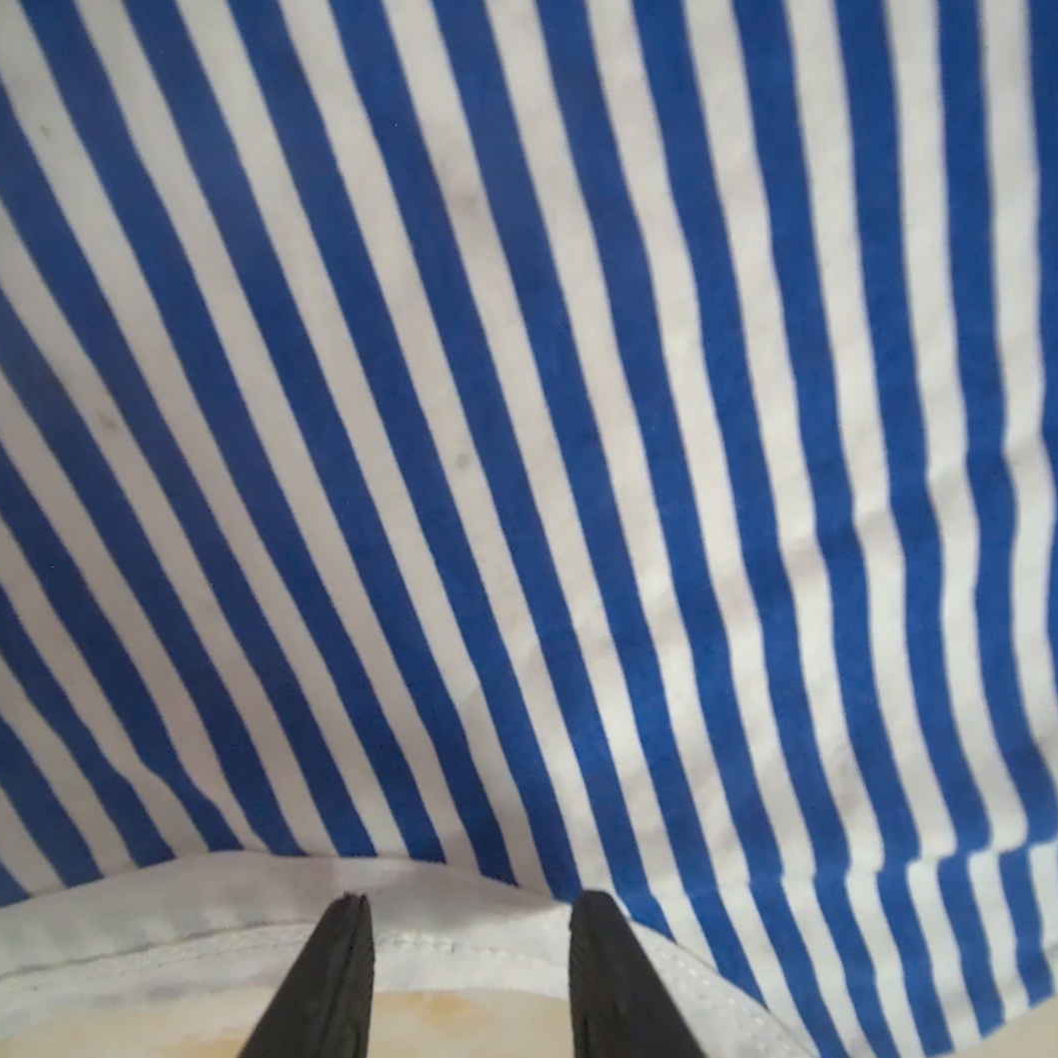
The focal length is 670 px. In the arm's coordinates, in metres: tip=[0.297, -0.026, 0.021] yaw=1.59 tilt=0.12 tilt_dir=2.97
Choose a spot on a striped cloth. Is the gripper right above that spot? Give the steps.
Striped cloth: pixel (665, 444)
Spot straight below the gripper: (457, 875)
Gap right in the picture: about 0.027 m
Gap up in the picture: about 0.063 m
Picture right, in the arm's axes = (cos(yaw), sin(yaw)) = (cos(1.59), sin(1.59)) = (-0.019, 1.000)
Picture up, in the arm's axes = (-sin(yaw), cos(yaw)) = (-1.000, -0.019)
Move = gap right * picture right + gap up * picture up = 0.027 * (-0.019, 1.000) + 0.063 * (-1.000, -0.019) = (-0.064, 0.026) m
Target = tip + move = (0.297, -0.026) + (-0.064, 0.026) = (0.233, 0.000) m
Length of the move = sqrt((-0.064)^2 + 0.026^2) = 0.069 m
Lined up (within 0.02 m)? 0.069 >= 0.02, so no
